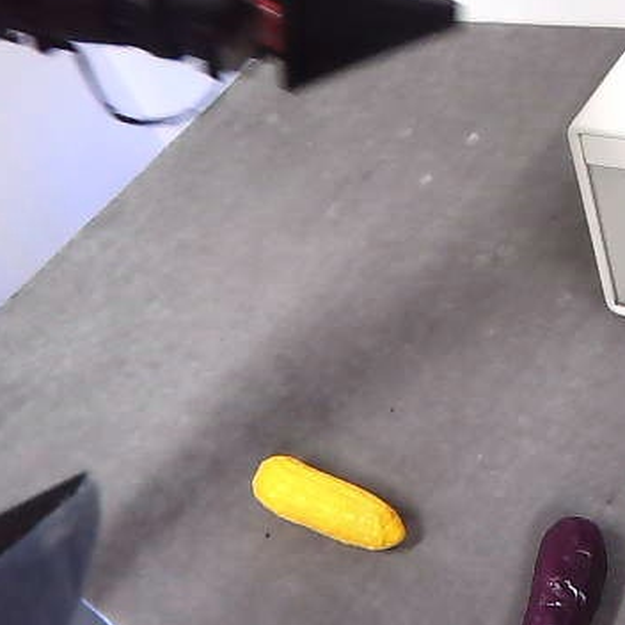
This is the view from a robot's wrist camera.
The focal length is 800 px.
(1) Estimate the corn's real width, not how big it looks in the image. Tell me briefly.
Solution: About 4.1 cm, judging by the image.
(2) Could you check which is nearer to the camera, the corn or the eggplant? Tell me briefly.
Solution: Should be the eggplant.
